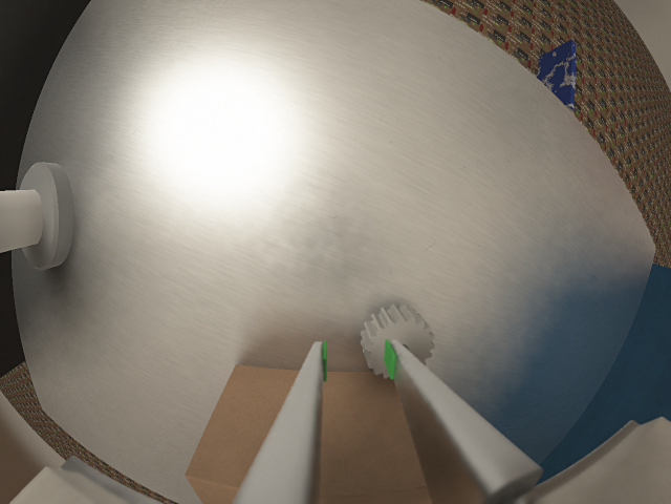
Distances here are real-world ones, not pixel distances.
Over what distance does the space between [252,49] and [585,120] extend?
2.06m

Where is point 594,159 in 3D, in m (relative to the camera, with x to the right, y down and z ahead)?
(0.238, -0.085, 0.143)

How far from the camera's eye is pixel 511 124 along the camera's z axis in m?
0.14

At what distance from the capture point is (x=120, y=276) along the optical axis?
0.458 ft

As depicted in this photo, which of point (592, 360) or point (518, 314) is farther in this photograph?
point (592, 360)

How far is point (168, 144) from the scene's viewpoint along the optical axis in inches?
5.01

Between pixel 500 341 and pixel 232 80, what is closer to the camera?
pixel 232 80

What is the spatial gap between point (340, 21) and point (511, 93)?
127 millimetres

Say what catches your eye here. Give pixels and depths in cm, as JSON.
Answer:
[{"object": "box", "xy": [350, 440], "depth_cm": 10.1}, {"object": "gear", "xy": [395, 330], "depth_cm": 13.5}]

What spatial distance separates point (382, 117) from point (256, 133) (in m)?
0.07

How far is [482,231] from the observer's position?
14.8 centimetres

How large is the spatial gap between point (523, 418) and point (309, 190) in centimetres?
30.8

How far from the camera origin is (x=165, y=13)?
0.346ft

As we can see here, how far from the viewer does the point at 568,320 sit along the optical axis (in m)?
0.17

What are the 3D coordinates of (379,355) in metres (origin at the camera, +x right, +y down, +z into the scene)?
(0.024, 0.058, 0.137)

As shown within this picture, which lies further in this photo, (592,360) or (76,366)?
(592,360)

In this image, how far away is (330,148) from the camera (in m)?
0.14

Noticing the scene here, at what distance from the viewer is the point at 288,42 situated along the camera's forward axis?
12.1 cm
